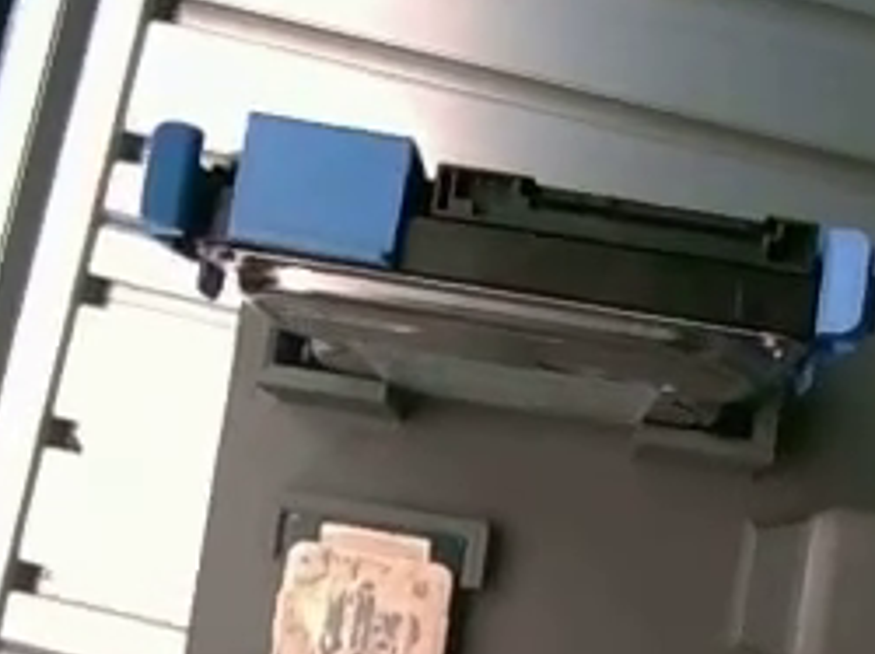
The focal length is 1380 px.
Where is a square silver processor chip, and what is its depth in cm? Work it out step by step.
Pixel: (362, 603)
Edges: (273, 611), (446, 639)
Size in the image = √((446 − 273)² + (639 − 611)²) = 175 px
Real size ≈ 4.4 cm
Distance = focal length × real size ÷ size in the image = 1380 × 4.4 ÷ 175 = 34.7 cm
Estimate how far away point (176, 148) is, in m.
0.207
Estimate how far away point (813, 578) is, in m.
0.230
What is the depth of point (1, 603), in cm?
37.0
